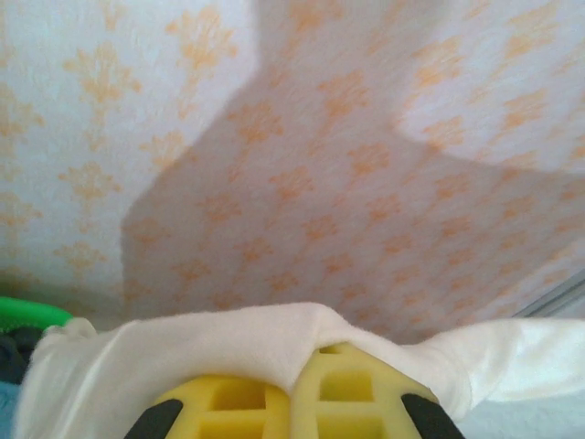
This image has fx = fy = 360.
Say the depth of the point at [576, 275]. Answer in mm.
742 mm.
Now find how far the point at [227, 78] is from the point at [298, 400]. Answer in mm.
308 mm.
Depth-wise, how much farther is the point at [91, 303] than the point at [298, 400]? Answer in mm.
450 mm.
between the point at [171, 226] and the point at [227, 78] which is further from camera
The point at [171, 226].
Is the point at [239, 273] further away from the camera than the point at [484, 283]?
No.
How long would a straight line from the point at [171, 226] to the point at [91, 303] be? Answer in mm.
195 mm.
